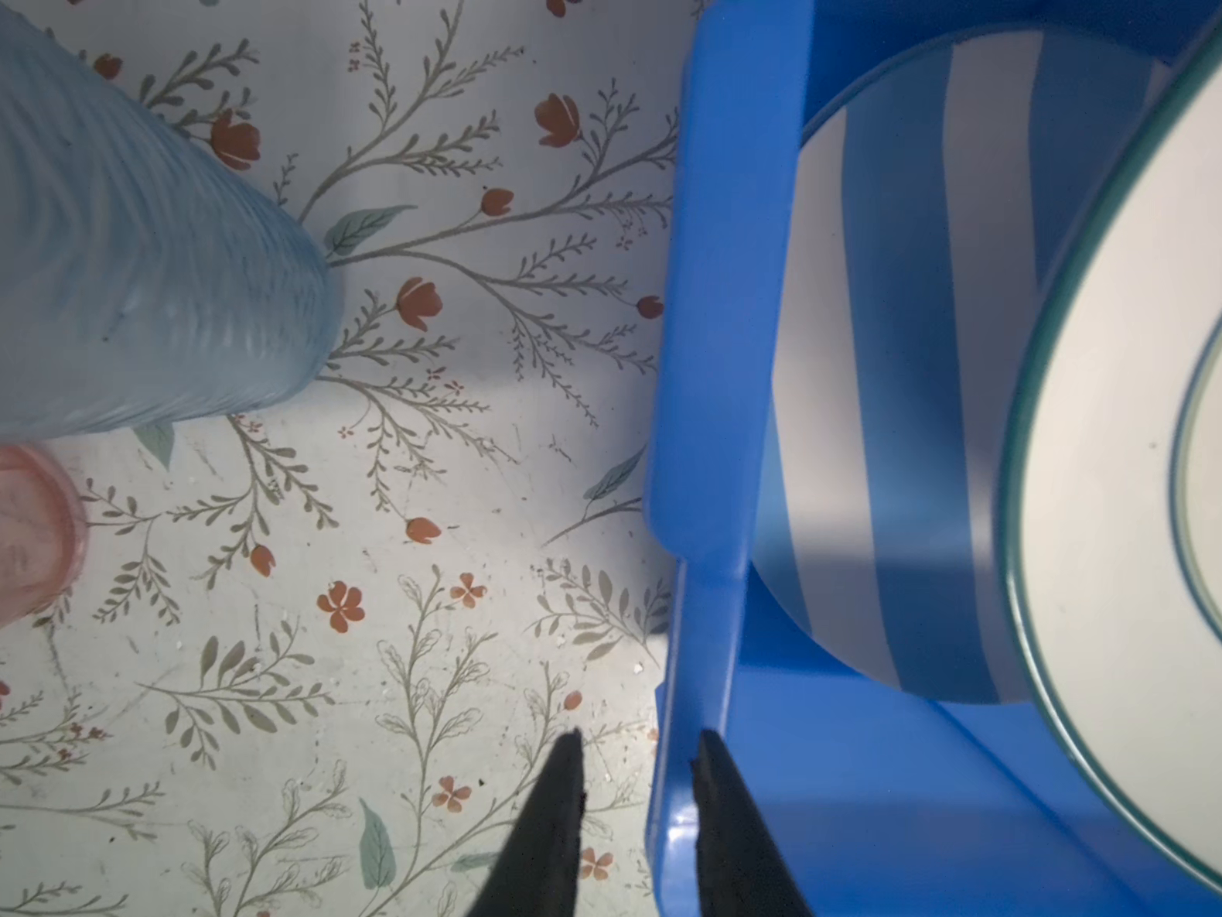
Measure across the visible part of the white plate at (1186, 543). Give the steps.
True size ≈ 13.7 cm
Opposite edges: (1187, 68), (1187, 867)
Apparent size = 867 - 68 = 799 px
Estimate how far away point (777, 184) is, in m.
0.088
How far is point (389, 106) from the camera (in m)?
0.173
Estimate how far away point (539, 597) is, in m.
0.194
